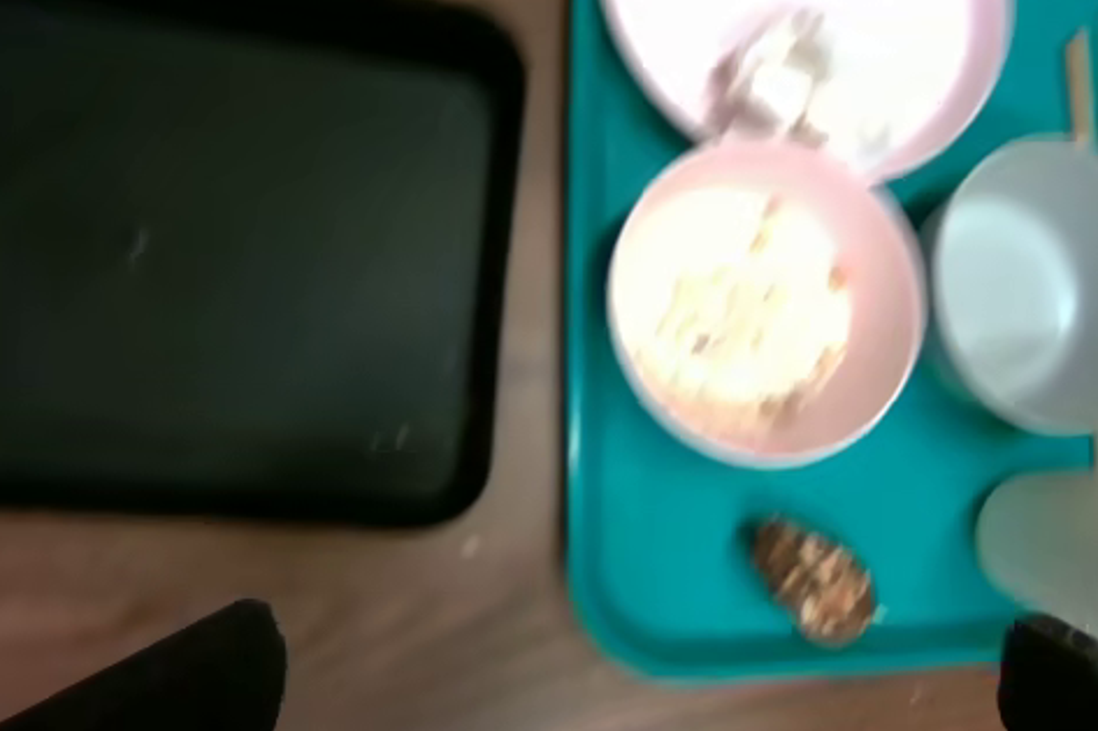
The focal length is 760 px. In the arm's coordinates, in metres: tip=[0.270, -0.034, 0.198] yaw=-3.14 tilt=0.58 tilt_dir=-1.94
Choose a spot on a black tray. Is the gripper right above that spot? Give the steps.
Black tray: at (182, 235)
Going straight down, the gripper lands at: (520, 500)
Offset right in the image ≈ -0.125 m
Offset up in the image ≈ 0.097 m
Image right, in the arm's axes = (cos(yaw), sin(yaw)) = (cos(-3.14), sin(-3.14)) = (-1.000, -0.002)
Image up, in the arm's axes = (-sin(yaw), cos(yaw)) = (0.002, -1.000)
Move = offset right × image right + offset up × image up = -0.125 × (-1.000, -0.002) + 0.097 × (0.002, -1.000) = (0.125, -0.097) m
New position = tip + move = (0.270, -0.034) + (0.125, -0.097) = (0.395, -0.131) m
Distance to move = √(0.125² + (-0.097)²) = 0.158 m
Lined up (within 0.02 m)? 0.158 ≥ 0.02, so no
